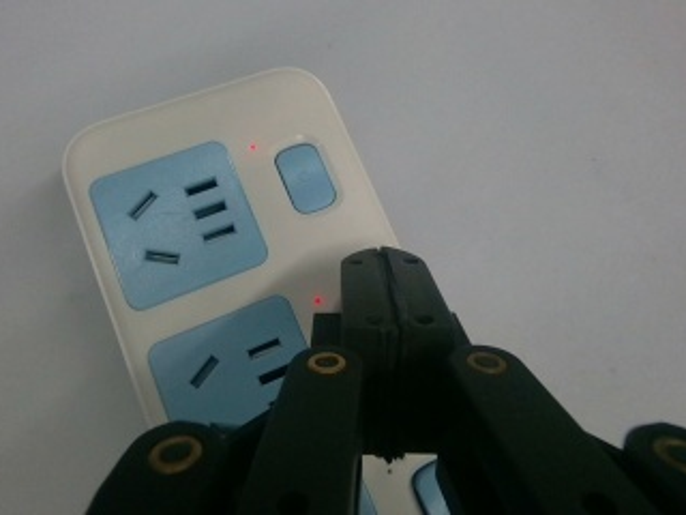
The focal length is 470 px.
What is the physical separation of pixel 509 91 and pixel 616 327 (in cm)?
8.8

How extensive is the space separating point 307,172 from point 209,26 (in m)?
0.075

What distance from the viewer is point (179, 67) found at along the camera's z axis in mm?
149

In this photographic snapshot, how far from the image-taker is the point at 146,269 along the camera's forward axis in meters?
0.107

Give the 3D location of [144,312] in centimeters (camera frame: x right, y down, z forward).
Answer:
(-4.5, 1.3, 10.5)

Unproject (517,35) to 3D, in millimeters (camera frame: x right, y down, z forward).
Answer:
(64, -81, 169)

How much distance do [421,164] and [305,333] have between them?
0.245 ft

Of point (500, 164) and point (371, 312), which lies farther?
point (500, 164)

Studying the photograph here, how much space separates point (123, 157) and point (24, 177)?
1.86 inches

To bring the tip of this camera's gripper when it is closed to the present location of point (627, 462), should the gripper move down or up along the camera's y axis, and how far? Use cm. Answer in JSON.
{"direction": "down", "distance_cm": 1.8}

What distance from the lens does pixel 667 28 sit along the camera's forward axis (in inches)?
7.07

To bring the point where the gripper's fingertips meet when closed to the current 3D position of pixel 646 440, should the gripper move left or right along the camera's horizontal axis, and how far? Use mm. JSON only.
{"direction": "right", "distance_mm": 29}

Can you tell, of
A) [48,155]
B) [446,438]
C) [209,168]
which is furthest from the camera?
[48,155]

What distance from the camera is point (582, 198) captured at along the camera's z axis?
160 mm

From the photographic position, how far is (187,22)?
0.152 m

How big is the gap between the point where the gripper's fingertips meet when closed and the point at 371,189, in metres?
0.025

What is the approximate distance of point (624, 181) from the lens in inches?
6.45

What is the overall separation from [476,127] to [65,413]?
154 mm

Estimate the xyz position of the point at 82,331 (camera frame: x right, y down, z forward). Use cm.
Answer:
(-7.4, 2.1, 12.9)

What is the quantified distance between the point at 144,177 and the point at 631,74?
17.4 centimetres

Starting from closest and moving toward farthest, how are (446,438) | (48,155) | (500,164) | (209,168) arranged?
(446,438) < (209,168) < (48,155) < (500,164)

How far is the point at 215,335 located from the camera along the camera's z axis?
106mm

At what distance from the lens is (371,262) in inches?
4.15

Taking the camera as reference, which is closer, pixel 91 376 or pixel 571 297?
pixel 91 376

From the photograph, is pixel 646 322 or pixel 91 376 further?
pixel 646 322

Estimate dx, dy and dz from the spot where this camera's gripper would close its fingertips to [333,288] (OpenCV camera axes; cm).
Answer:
(-1.1, 0.1, 0.0)

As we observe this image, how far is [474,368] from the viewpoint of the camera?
0.227 feet
